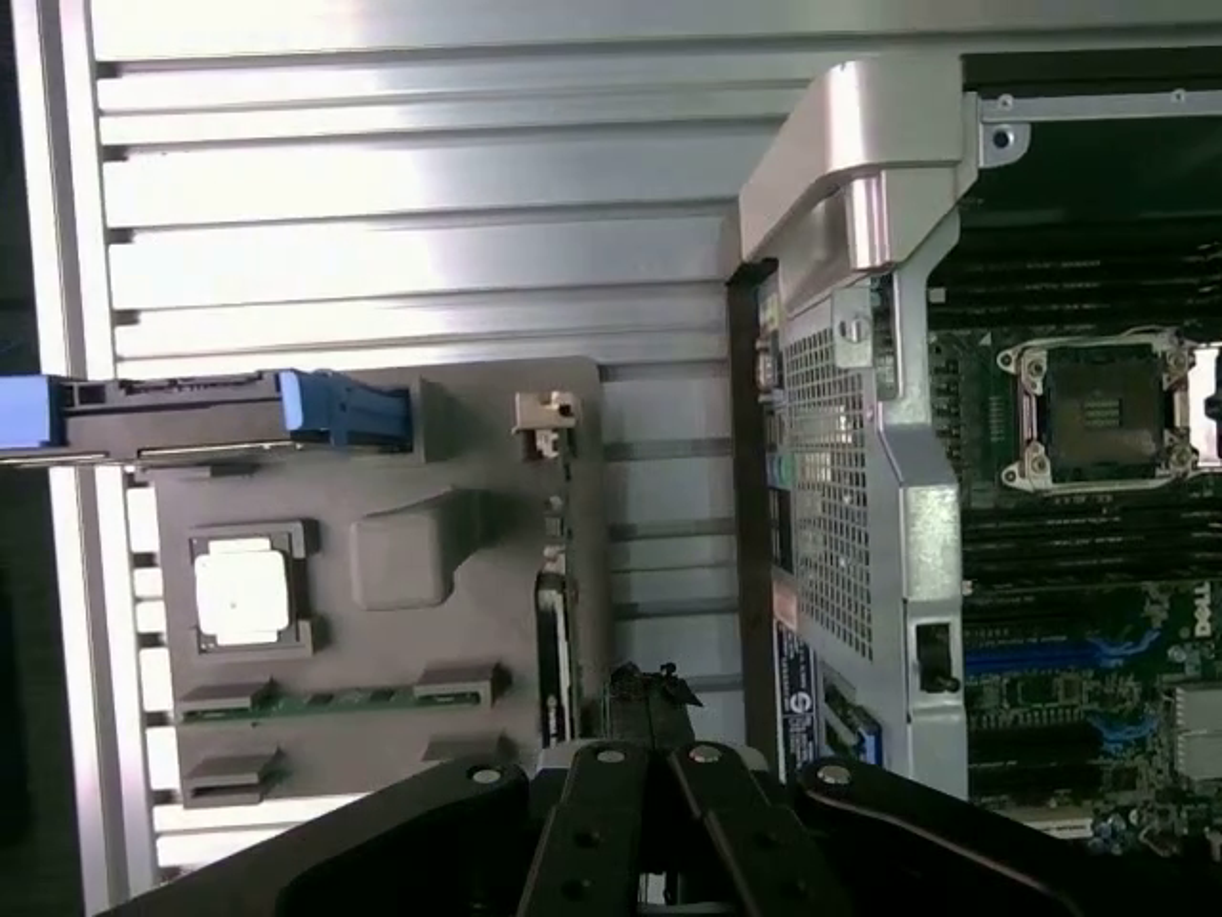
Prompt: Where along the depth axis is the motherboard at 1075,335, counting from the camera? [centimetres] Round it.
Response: Estimated at 36 cm.

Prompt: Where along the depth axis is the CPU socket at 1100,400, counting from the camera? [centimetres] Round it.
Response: Estimated at 36 cm.

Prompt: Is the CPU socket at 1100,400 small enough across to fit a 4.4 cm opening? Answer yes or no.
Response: no

